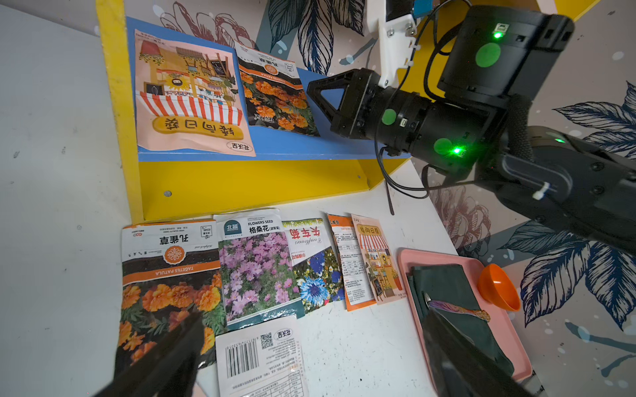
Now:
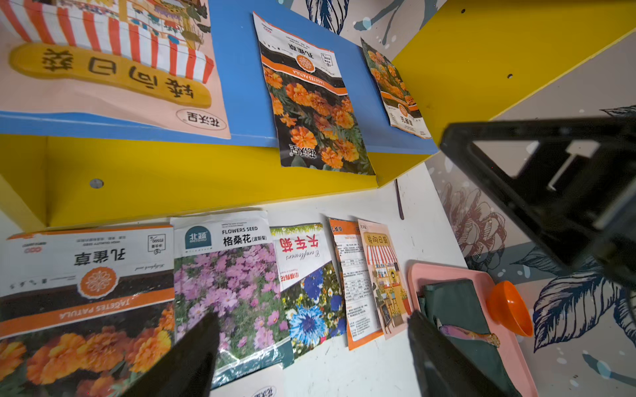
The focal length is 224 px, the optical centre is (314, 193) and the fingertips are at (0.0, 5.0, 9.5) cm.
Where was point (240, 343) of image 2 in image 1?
[265, 298]
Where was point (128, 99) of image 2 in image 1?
[204, 139]
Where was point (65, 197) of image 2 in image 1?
[151, 202]
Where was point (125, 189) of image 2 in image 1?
[185, 196]
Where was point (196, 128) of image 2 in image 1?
[237, 151]
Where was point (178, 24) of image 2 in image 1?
[220, 92]
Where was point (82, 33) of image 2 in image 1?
[179, 107]
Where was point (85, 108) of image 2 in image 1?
[187, 146]
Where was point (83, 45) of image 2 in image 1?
[180, 114]
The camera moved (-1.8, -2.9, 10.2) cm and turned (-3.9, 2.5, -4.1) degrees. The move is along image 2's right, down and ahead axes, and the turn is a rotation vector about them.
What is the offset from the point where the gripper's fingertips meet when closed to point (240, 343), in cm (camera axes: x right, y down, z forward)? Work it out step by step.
In image 1: (265, 298)
Lens distortion: small
With the camera's turn undone = (265, 298) rotated by (3.9, -2.5, 4.1) degrees = (249, 277)
Parallax in y = 277 - 343 = -66 px
Pixels from centre = 277 - 193 = 84 px
Depth = (focal length * move down - pixels from centre * move ahead) / parallax = (224 * (-2.9) - 84 * 10.2) / (-66) = (-649.6 - 856.8) / (-66) = -1506.4 / (-66) = 22.8 cm
Right of the camera ~ -7.5 cm
Down from the camera ~ 14.3 cm
From the fingertips = (right, down, depth) - fingertips = (-7.5, 14.3, 22.8) - (0.0, 5.0, 9.5) = (-7.5, 9.3, 13.3) cm
Between the fingers? no
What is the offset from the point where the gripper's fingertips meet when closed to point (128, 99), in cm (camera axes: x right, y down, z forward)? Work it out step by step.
In image 1: (204, 139)
Lens distortion: small
With the camera's turn undone = (204, 139) rotated by (3.9, -2.5, 4.1) degrees = (194, 113)
Parallax in x = 194 - 128 = 66 px
Pixels from centre = 194 - 314 = -120 px
Depth = (focal length * move right - pixels from centre * move ahead) / parallax = (224 * (-1.8) - (-120) * 10.2) / 66 = (-403.2 - (-1224)) / 66 = 820.8 / 66 = 12.4 cm
Right of the camera ~ -10.3 cm
Down from the camera ~ -4.9 cm
From the fingertips = (right, down, depth) - fingertips = (-10.3, -4.9, 12.4) - (0.0, 5.0, 9.5) = (-10.3, -9.9, 2.9) cm
Between the fingers? no
